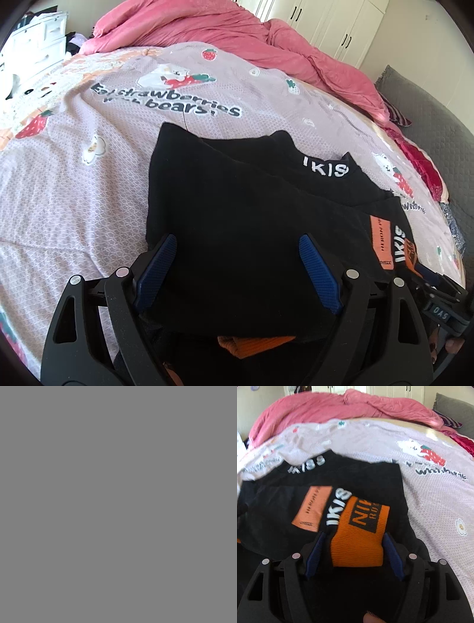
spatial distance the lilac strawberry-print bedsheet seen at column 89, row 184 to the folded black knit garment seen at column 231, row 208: 119 mm
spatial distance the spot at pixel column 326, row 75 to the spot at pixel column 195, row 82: 828 mm
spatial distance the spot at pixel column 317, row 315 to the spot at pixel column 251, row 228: 83 mm
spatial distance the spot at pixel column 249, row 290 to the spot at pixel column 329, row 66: 1101 mm
